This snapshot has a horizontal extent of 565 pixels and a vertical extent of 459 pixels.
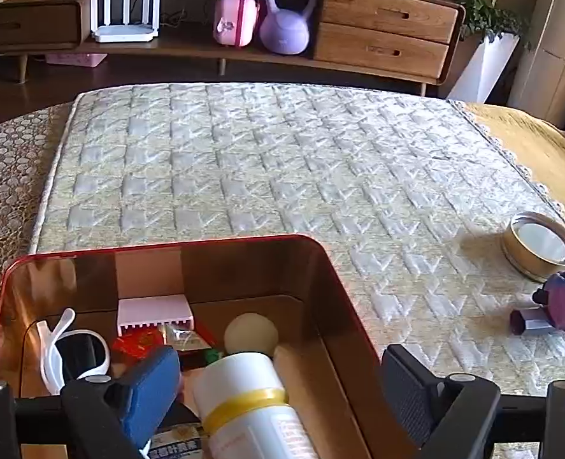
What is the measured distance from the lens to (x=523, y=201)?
47.7 cm

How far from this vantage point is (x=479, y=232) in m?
0.42

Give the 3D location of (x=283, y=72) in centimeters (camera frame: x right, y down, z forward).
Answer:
(0.3, -58.3, 171.9)

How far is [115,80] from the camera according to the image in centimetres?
165.3

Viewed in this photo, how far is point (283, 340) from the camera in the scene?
0.29 m

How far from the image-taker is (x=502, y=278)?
37.1 cm

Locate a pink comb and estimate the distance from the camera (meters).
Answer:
[155, 311], 0.258 meters

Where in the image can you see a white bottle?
(255, 420)

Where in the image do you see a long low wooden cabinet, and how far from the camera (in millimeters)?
[382, 26], 1552 millimeters

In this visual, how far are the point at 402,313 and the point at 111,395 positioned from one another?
26.1 centimetres

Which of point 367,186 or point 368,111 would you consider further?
point 368,111

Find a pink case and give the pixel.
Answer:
(236, 18)

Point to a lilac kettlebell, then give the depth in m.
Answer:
(286, 19), 1.542 m

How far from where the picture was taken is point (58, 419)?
8.3 centimetres

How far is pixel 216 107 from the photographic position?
51.2 cm

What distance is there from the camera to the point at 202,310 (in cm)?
29.3

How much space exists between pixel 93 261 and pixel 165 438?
10.3 cm

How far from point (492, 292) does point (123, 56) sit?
184.9 cm

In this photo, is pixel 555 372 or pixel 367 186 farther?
pixel 367 186

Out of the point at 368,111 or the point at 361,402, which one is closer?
the point at 361,402

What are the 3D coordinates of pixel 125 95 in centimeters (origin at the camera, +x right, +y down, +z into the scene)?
(-17.4, -15.0, 49.9)

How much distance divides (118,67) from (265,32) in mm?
602

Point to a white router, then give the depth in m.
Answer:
[125, 19], 1.611 m
